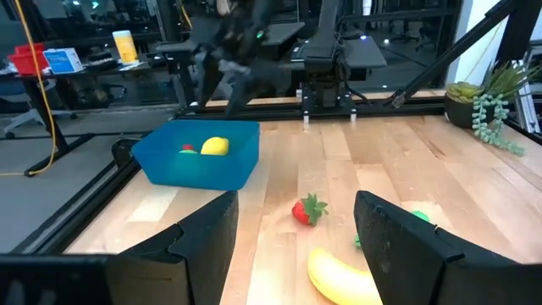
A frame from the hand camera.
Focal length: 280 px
Alignment to the strawberry located at 309,207, two components please: lateral and vertical.
I'd say 0.033 metres right and 0.118 metres down.

Is the banana located at 345,284 within a radius of 0.08 metres around the gripper fingertips? True or false?
false

How far ahead, along the approach direction, is the strawberry located at 309,207 from the gripper fingers?
0.194 metres forward.

